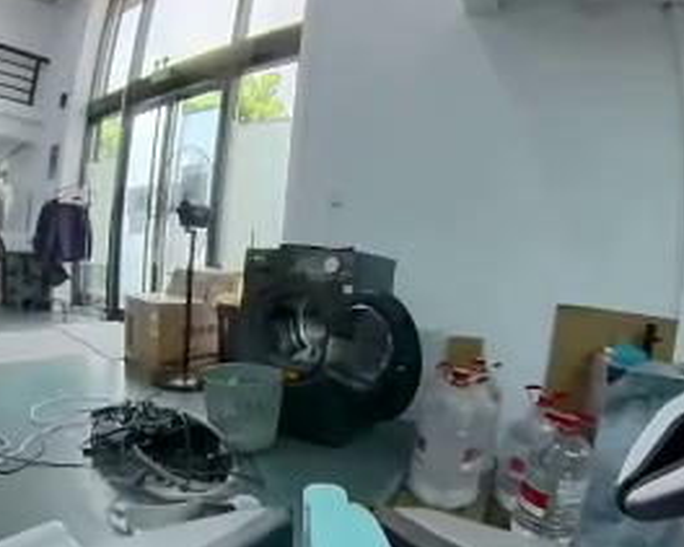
The nearer to the camera, of the spot at (555, 232) and the spot at (361, 130), is the spot at (555, 232).
The distance separating the spot at (146, 444) and the spot at (555, 232) is roughly 217 centimetres.
When the spot at (511, 457) and the spot at (568, 346) are compared by distance to the camera, the closer is the spot at (511, 457).
The camera is separated from the spot at (423, 255) by 233 centimetres.
The direct distance between the spot at (361, 480) and the spot at (361, 130) works out to 208 centimetres.
Measured from the camera, the spot at (361, 480) is 139 centimetres away.
The distance between the lens and the spot at (146, 444) is 123 centimetres.
